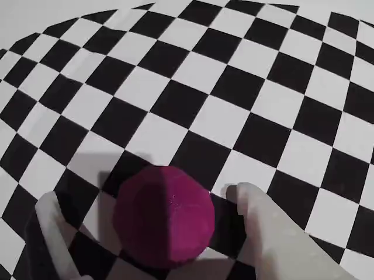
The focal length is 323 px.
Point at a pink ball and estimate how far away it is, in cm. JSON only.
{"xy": [165, 214], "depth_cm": 9.1}
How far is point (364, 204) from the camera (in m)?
0.12
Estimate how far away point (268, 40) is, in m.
0.16
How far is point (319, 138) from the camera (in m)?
0.13
